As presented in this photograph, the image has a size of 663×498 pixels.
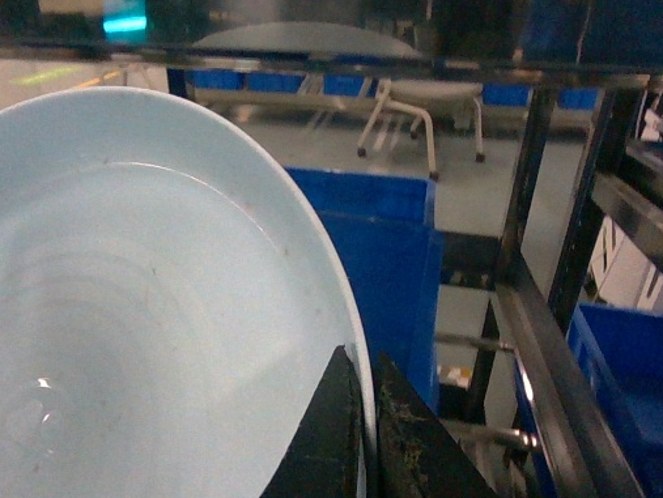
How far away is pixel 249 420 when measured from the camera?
0.363ft

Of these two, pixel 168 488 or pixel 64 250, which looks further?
pixel 64 250

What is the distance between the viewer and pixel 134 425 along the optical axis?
119 millimetres

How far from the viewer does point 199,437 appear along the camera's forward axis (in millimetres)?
114

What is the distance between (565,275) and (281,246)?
3.198 feet

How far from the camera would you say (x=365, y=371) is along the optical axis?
8.8cm

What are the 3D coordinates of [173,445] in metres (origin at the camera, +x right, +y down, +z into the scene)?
(-0.035, 0.043, 0.114)

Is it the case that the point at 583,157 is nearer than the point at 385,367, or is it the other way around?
the point at 385,367

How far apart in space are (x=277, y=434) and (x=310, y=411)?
31 millimetres

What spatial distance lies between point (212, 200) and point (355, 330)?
0.05 metres

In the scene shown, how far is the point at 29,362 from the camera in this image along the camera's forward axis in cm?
13.3

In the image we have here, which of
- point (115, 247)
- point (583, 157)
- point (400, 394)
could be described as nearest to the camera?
point (400, 394)

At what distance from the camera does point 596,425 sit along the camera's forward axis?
0.54 meters

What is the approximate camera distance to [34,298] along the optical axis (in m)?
0.14

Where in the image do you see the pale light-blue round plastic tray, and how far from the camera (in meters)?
(81, 354), 0.129 meters

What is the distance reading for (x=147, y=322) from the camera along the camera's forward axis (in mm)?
126

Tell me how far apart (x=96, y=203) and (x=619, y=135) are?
904mm

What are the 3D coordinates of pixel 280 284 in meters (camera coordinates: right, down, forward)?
(-0.011, 0.008, 0.114)
